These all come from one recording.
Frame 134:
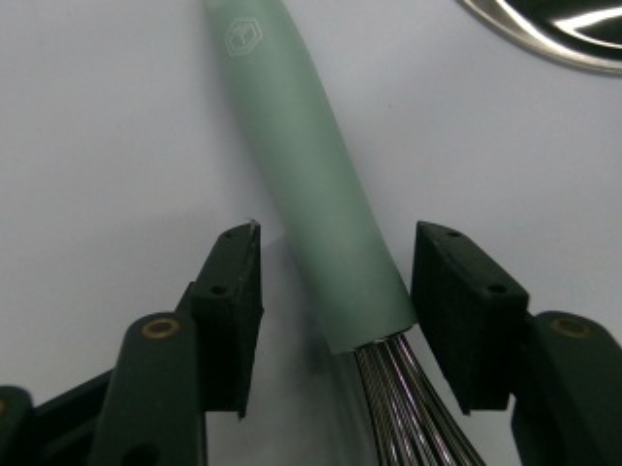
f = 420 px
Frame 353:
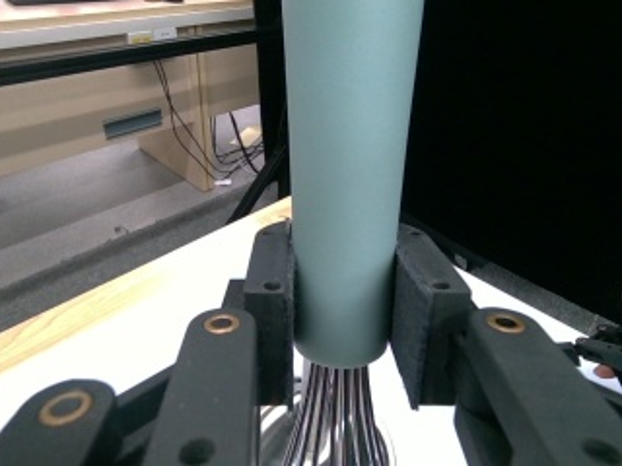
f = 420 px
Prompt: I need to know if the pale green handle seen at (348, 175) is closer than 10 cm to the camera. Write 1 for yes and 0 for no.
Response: 1

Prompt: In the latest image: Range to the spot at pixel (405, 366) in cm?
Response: ~9.0 cm.

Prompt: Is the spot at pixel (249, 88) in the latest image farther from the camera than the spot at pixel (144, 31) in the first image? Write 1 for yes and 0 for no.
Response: 1

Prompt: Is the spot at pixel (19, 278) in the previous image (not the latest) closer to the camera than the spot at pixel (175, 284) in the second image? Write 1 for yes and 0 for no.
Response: 1

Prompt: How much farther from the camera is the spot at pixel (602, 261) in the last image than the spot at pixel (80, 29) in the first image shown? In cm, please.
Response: 73.5 cm.

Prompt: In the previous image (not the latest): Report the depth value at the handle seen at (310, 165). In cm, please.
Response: ~10.8 cm.

